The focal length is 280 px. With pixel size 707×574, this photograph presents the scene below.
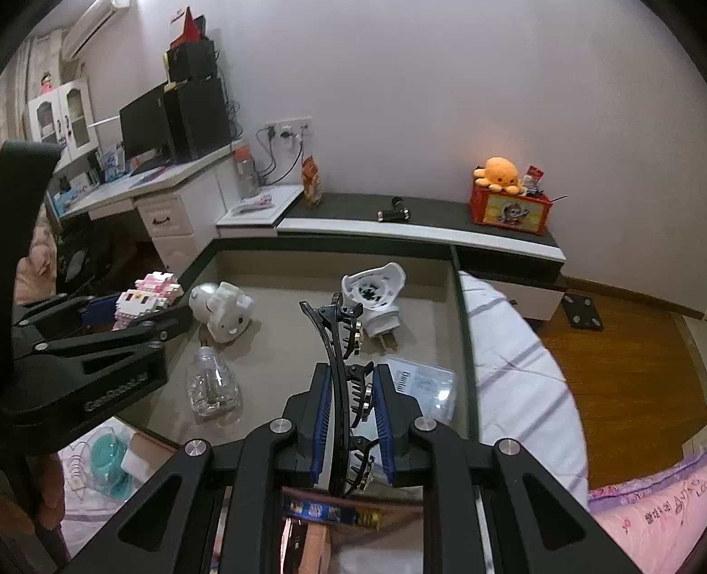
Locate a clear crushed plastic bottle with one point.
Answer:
(212, 389)

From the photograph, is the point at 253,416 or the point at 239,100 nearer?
the point at 253,416

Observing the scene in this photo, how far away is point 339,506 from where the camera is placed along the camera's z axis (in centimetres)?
13.4

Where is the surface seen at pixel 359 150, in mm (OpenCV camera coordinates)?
(29, -626, 1177)

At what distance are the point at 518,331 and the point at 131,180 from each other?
1702 mm

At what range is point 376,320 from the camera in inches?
9.32

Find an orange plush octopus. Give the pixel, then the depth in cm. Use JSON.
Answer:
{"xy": [499, 174], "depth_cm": 91.2}

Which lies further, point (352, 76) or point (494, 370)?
point (352, 76)

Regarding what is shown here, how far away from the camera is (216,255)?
1.038ft

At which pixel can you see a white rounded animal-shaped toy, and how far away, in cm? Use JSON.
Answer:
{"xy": [224, 310], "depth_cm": 23.6}

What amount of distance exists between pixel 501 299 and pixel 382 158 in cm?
107.7

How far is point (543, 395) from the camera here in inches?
7.57

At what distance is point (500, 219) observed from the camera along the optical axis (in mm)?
1016

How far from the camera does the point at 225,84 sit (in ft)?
3.300

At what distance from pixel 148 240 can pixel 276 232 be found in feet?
5.442

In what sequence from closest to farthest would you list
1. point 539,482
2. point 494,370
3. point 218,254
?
point 539,482, point 494,370, point 218,254

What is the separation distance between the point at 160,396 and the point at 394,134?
1.236 m

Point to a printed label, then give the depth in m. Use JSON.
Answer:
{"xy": [403, 381], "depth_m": 0.184}

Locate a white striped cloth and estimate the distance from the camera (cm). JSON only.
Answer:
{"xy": [515, 364], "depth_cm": 22.0}

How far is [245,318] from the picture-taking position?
26.1cm

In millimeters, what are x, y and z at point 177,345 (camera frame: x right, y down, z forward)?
(-184, 59, 248)

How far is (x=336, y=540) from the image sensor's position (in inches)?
4.99

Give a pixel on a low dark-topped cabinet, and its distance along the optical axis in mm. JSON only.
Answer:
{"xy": [428, 215], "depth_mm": 1110}
